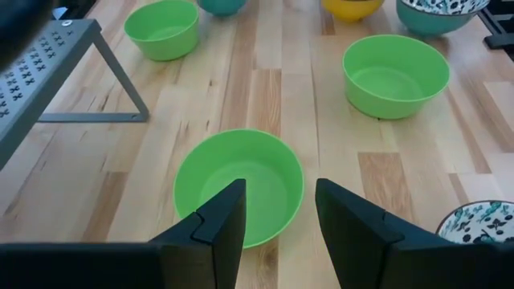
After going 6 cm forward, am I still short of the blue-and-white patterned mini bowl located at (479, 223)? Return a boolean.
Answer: True
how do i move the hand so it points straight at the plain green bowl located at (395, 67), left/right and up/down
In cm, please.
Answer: Right 17.7 cm, then up 3.7 cm
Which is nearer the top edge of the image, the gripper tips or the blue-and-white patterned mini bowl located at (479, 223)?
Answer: The gripper tips
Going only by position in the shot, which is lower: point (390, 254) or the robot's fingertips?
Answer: Point (390, 254)
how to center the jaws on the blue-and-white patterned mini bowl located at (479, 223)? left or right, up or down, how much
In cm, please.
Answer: Right 16.6 cm, then down 7.3 cm
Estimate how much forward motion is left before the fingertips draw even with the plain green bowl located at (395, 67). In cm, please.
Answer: 27.6 cm
